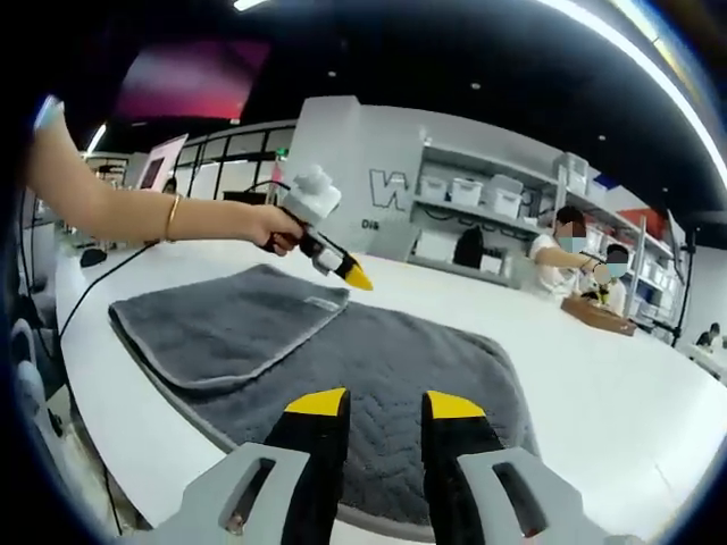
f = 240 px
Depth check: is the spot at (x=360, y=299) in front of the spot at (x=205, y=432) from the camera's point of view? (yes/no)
no

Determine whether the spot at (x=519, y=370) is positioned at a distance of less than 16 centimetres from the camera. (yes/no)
no

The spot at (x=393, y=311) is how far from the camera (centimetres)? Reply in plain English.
It's 41.6 centimetres away.

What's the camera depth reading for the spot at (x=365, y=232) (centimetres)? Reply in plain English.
That's 326.9 centimetres.

